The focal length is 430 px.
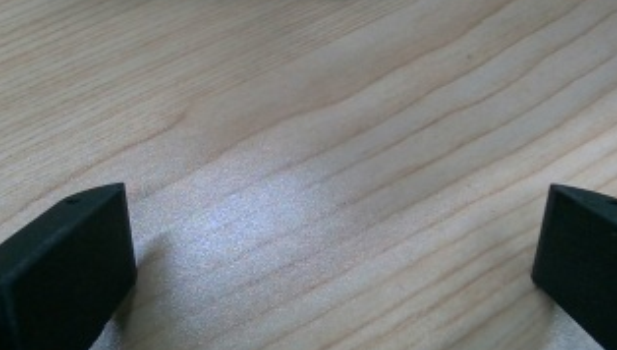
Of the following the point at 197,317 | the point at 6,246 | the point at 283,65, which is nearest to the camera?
the point at 6,246

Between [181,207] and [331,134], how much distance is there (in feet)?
0.180

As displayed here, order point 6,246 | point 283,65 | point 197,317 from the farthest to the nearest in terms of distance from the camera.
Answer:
point 283,65 → point 197,317 → point 6,246

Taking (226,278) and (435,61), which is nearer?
(226,278)

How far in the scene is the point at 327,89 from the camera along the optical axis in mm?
154

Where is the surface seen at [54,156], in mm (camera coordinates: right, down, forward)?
(-84, -6, 136)

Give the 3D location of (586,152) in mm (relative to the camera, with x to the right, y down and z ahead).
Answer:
(95, -8, 149)

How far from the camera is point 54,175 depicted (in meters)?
0.133

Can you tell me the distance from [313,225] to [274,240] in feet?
0.043

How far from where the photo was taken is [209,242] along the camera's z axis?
0.127m

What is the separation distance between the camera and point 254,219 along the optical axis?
5.16 inches

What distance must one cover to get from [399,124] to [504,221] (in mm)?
45

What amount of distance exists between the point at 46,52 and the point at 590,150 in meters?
0.197

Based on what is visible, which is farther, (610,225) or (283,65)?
(283,65)

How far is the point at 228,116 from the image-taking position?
147 mm

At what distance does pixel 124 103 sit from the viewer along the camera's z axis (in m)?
0.146

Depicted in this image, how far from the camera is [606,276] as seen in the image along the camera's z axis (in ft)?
0.259

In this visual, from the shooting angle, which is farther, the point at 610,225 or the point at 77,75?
the point at 77,75

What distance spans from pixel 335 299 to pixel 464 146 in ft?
0.225

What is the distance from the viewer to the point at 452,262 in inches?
5.10

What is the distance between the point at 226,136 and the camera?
0.469ft

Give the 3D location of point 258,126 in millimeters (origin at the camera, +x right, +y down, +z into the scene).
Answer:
(-17, -16, 145)

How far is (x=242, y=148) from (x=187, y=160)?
0.72 inches
